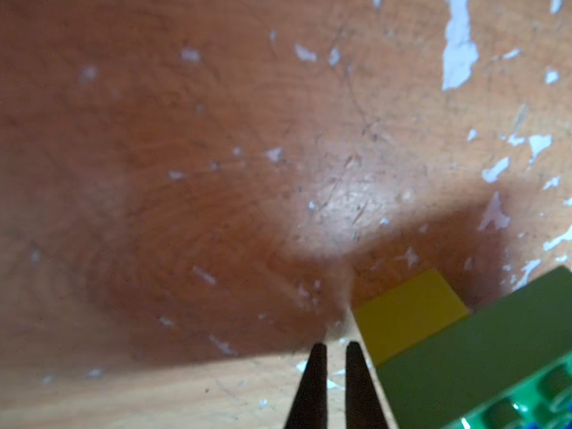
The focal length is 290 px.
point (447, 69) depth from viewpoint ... 61 mm
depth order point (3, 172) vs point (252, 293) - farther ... point (252, 293)
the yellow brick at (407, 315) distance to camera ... 89 mm
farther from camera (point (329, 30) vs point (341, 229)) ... point (341, 229)
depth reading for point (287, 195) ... 71 mm
